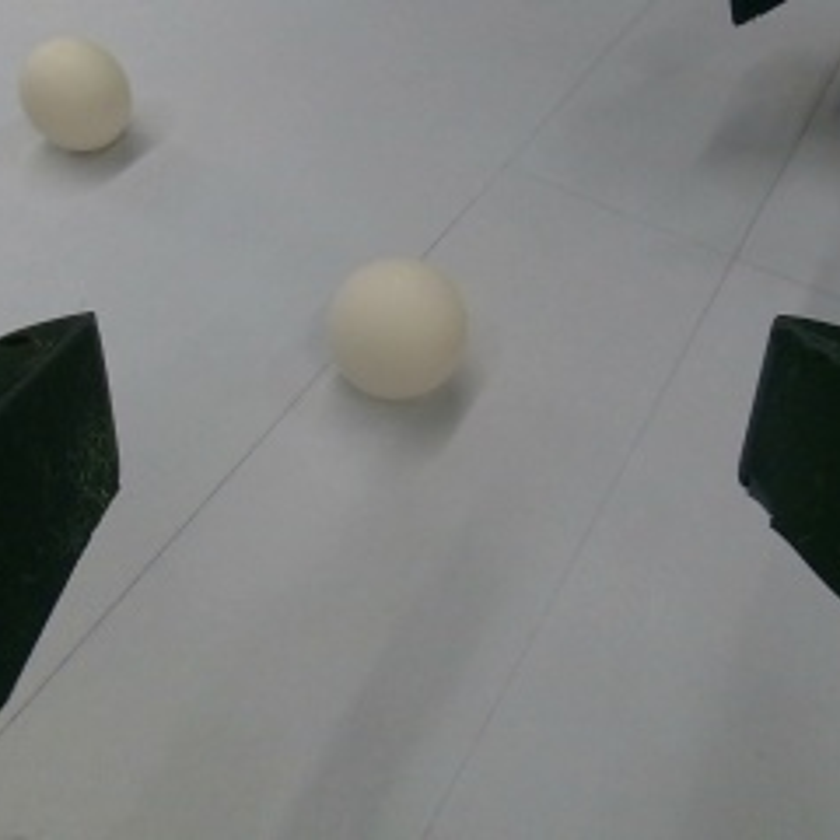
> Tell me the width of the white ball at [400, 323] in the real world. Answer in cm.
3.7
